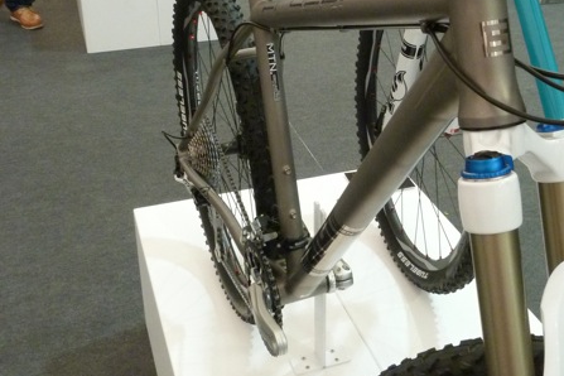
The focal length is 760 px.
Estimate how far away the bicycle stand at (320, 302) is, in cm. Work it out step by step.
Edges: (320, 204), (296, 374)
Physical size ≈ 30.3 cm
Size in pixels = √((320 − 296)² + (374 − 204)²) = 172 px
Distance from the camera = focal length × physical size / size in pixels = 760 × 30.3 / 172 = 133.9 cm
